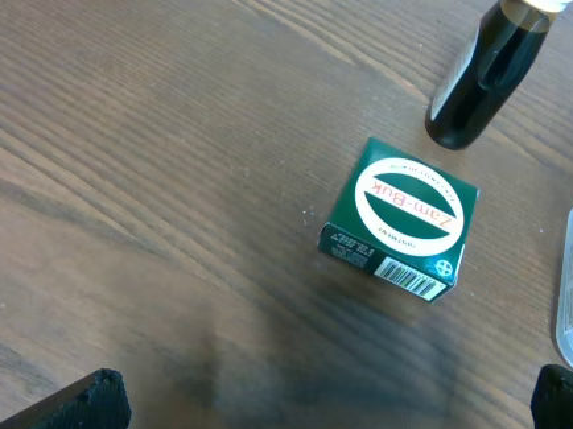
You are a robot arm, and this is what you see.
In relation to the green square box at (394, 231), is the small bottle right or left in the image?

right

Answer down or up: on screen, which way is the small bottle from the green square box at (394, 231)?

up

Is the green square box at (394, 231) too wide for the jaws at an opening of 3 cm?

Yes

